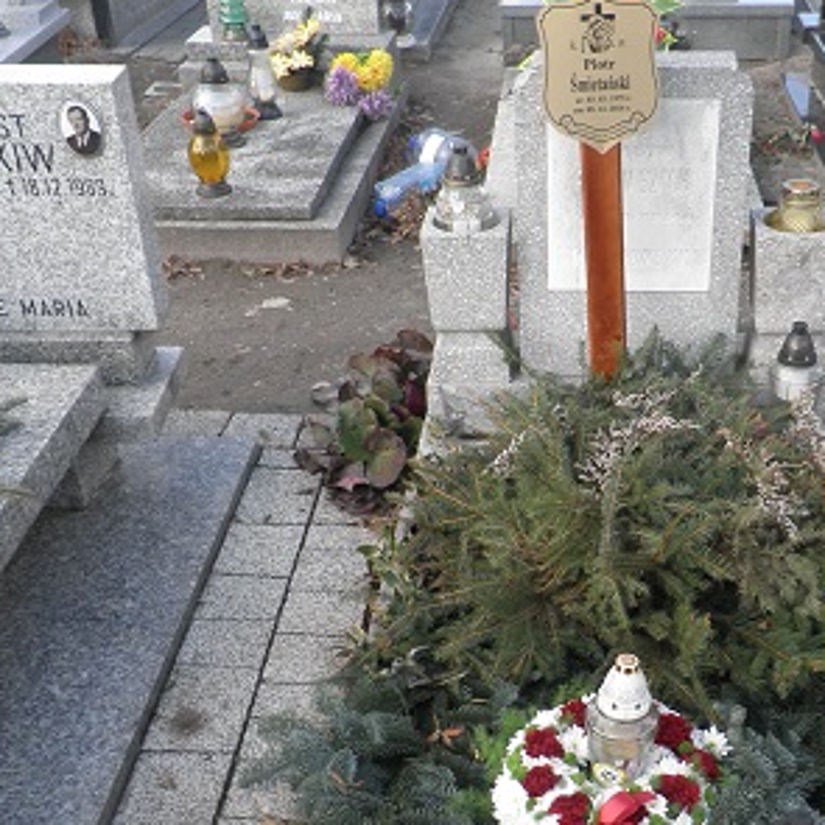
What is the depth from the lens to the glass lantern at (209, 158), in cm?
406.0
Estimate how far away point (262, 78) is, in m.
4.381
